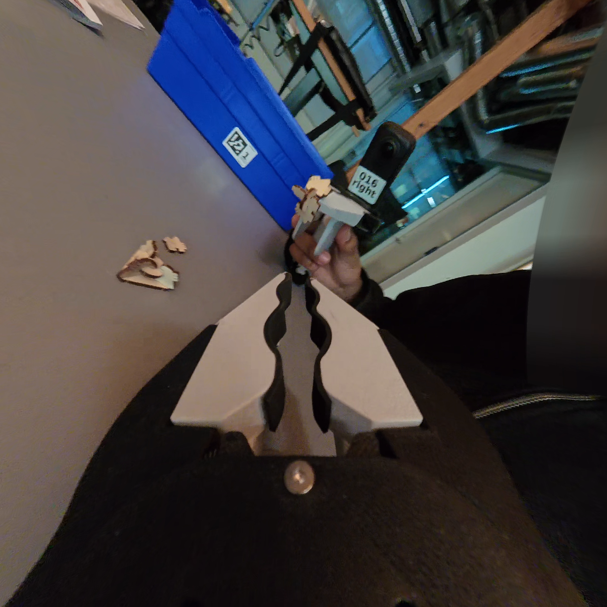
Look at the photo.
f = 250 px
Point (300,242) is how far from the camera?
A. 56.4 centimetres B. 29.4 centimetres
B
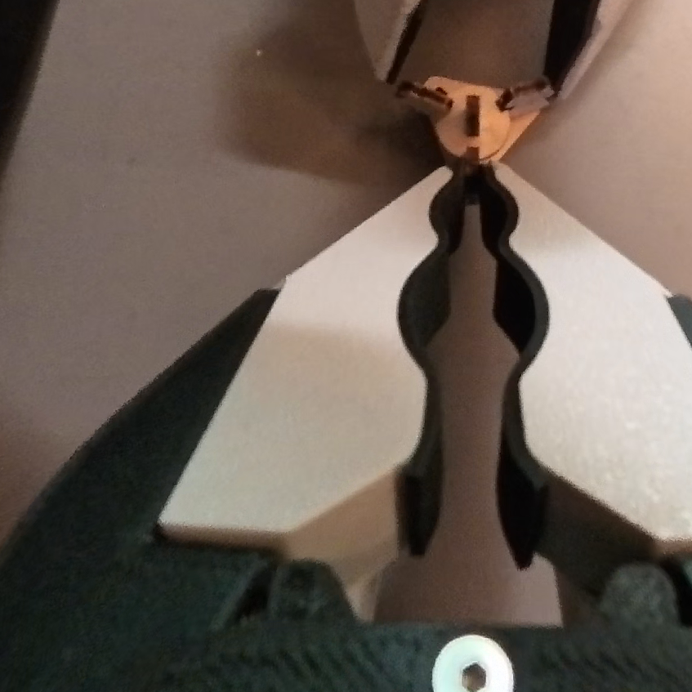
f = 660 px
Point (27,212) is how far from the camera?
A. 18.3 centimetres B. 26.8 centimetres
A
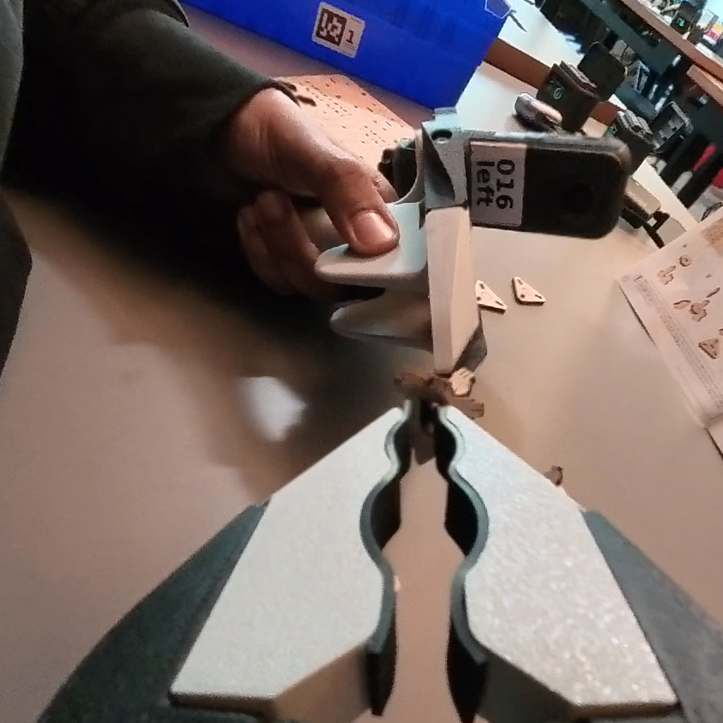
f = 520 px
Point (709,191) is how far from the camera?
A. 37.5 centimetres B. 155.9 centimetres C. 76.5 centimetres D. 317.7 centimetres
D
